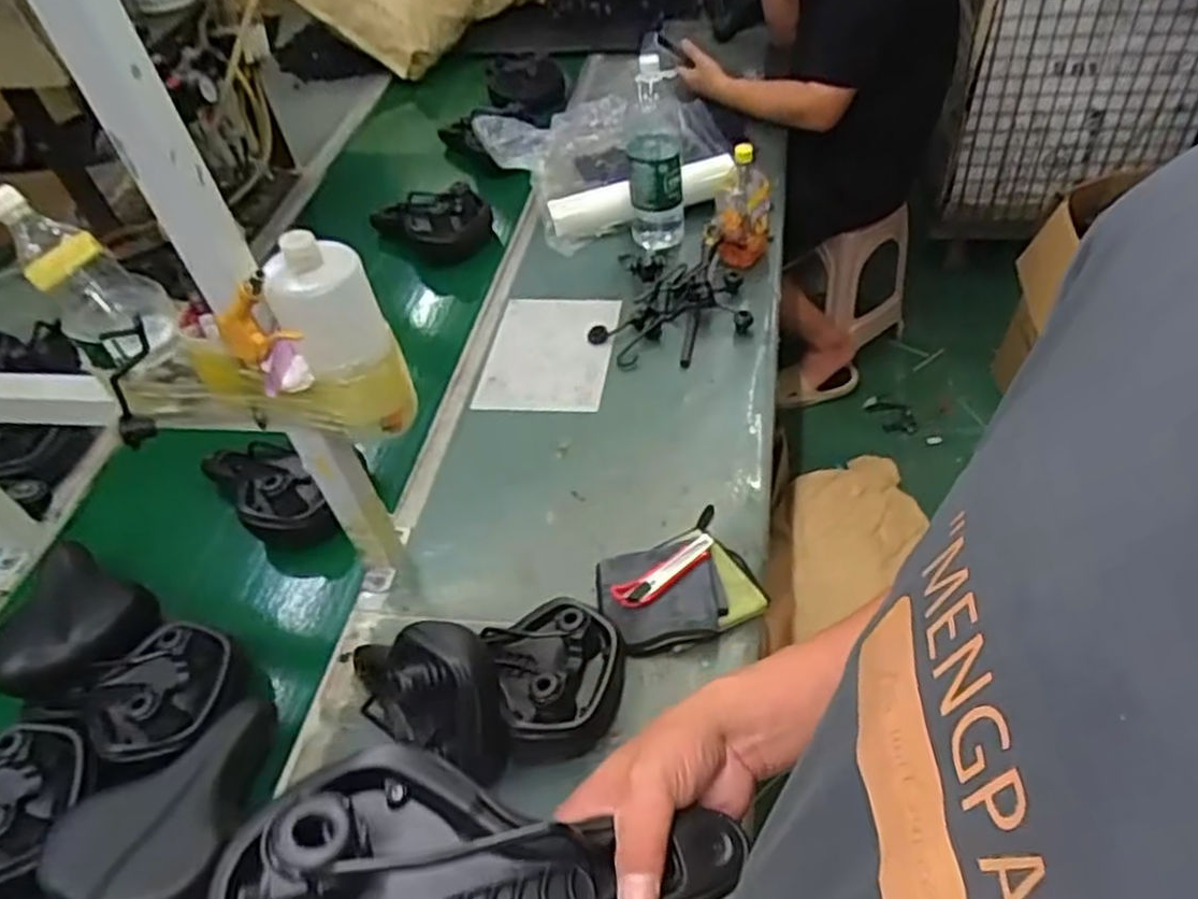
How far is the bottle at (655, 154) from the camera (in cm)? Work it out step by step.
Opposite edges: (651, 52), (657, 254)
Actual size ~ 36.4 cm
Size in the image = sqrt((657 - 651)**2 + (254 - 52)**2) = 202 px
Focal length ~ 810 px
Distance from the camera = focal length * actual size / size in the image = 810 * 36.4 / 202 = 146.0 cm
